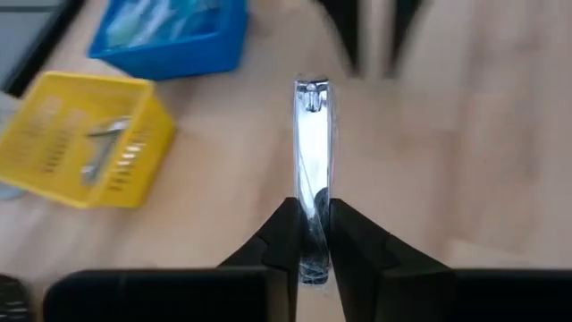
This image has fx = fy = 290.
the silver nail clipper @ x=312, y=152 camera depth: 3.8 inches
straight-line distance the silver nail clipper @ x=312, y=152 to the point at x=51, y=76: 12.9 inches
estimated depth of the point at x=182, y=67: 11.7 inches
